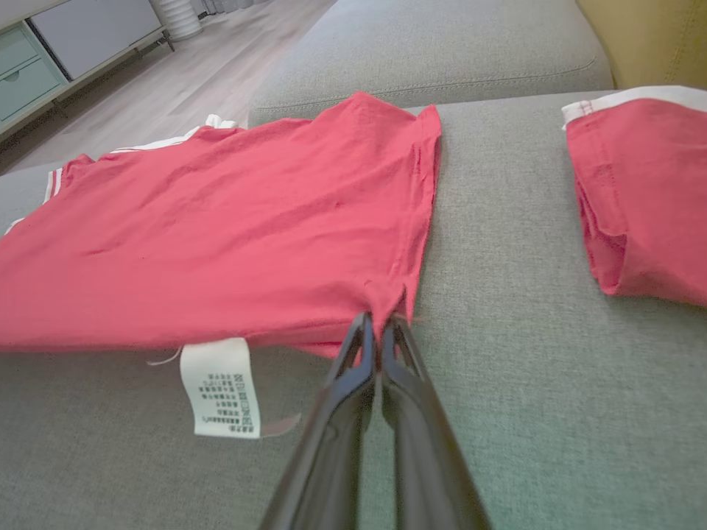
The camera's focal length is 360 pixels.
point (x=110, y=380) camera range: 209mm
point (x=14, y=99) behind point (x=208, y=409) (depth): 1689mm
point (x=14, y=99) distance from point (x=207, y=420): 2456mm
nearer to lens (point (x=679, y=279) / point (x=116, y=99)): point (x=679, y=279)
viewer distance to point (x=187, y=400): 188mm
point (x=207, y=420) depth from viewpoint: 119mm
